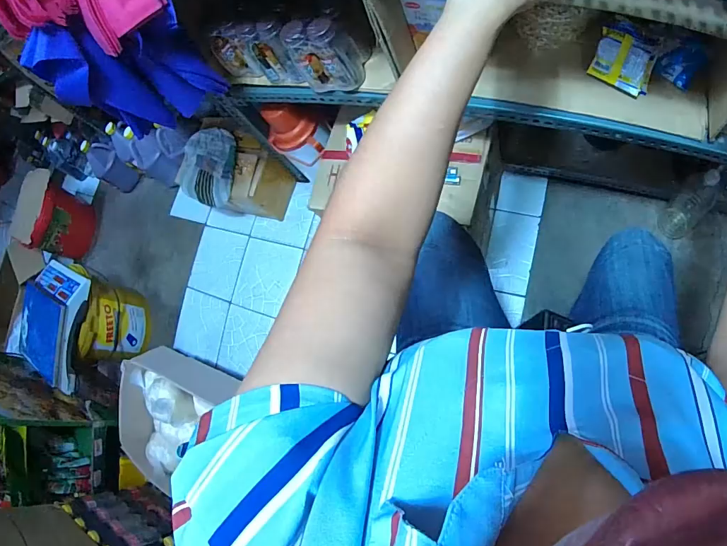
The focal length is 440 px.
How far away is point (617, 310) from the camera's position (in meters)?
0.531

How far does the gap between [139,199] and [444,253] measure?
1284 millimetres

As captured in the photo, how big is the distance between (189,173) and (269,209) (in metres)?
0.266

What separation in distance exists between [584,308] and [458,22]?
46.3 centimetres

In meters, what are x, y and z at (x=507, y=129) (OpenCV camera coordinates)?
(0.329, -0.341, 0.947)

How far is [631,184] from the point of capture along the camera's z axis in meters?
0.906

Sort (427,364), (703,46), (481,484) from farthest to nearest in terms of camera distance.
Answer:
(703,46)
(427,364)
(481,484)

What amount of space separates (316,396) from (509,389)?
11.4cm

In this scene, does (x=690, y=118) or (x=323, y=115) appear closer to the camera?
(x=690, y=118)

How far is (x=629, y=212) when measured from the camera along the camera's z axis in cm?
91.7

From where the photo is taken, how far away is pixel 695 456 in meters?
0.173

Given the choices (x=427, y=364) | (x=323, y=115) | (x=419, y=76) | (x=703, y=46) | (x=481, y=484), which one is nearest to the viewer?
(x=481, y=484)

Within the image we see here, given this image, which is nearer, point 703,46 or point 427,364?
point 427,364

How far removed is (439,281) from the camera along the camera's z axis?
625mm

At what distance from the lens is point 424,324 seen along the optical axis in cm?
59.8

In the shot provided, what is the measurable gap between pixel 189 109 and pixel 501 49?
0.521m

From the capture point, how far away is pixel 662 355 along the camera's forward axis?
9.52 inches

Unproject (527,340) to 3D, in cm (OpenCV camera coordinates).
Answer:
(11.0, 4.7, 27.9)

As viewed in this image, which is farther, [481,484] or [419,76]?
[419,76]

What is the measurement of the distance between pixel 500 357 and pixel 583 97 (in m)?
0.499

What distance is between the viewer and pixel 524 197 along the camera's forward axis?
1002mm

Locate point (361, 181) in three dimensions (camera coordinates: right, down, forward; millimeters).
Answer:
(-3, -69, 328)

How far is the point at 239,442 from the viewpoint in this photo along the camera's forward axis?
206 mm
